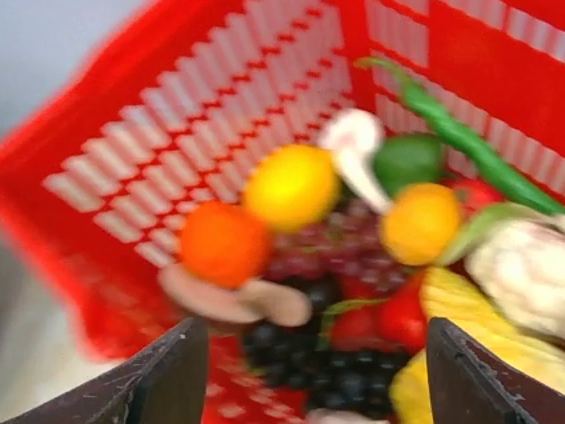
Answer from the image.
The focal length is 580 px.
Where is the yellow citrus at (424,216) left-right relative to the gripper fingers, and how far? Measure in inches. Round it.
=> Right: 3 inches
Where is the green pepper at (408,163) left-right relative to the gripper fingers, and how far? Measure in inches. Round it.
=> Right: 3 inches
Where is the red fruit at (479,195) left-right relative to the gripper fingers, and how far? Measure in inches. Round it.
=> Right: 5 inches
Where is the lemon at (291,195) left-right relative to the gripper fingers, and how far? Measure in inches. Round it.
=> Left: 1 inch
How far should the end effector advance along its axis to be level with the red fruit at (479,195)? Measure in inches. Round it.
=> 10 inches
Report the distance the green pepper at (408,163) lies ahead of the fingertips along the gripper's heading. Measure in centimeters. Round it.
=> 27 centimeters
